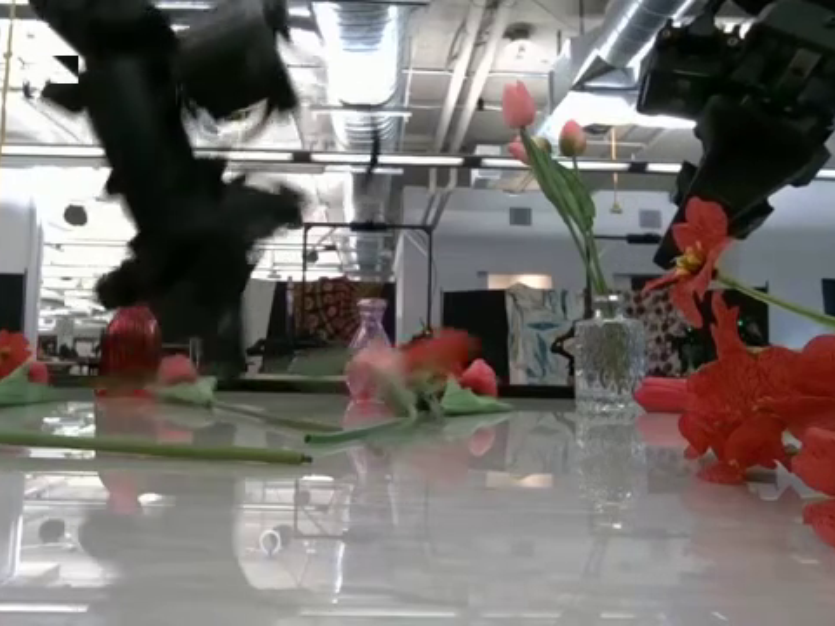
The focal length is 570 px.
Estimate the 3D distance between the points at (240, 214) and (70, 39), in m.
0.184
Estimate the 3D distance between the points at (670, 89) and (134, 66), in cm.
32.7
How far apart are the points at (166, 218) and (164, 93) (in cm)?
8.2
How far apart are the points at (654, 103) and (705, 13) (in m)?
0.060
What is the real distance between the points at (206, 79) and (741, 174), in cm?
30.4
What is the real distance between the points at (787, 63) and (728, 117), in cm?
3.3
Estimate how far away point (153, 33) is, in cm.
35.4
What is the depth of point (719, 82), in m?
0.332
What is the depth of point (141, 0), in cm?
33.0
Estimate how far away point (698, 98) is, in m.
0.350
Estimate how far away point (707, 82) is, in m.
0.336
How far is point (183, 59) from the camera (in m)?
0.335
